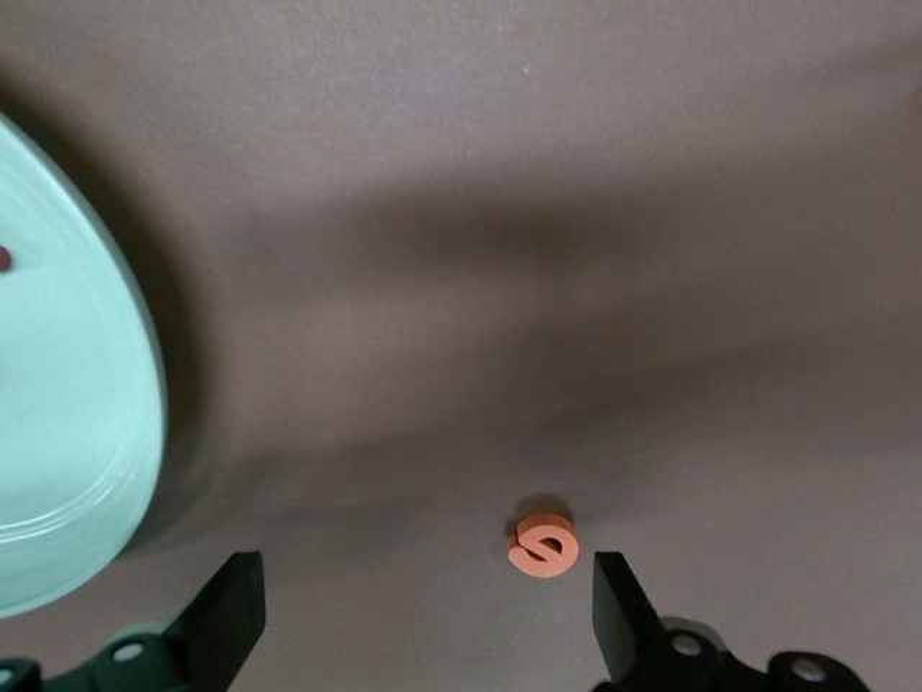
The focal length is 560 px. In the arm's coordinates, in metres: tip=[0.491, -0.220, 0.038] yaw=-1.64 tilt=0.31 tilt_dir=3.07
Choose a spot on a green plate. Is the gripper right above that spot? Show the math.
Green plate: at (81, 366)
Where the gripper would land: (436, 474)
Error right in the image ≈ -0.112 m
Error up in the image ≈ 0.050 m
Image right, in the arm's axes = (cos(yaw), sin(yaw)) = (cos(-1.64), sin(-1.64)) = (-0.069, -0.998)
Image up, in the arm's axes = (-sin(yaw), cos(yaw)) = (0.998, -0.069)
Move = error right × image right + error up × image up = -0.112 × (-0.069, -0.998) + 0.050 × (0.998, -0.069) = (0.058, 0.108) m
Target = tip + move = (0.491, -0.220) + (0.058, 0.108) = (0.549, -0.112) m
Distance to move = √(0.058² + 0.108²) = 0.123 m
Lined up (within 0.02 m)? 0.123 ≥ 0.02, so no
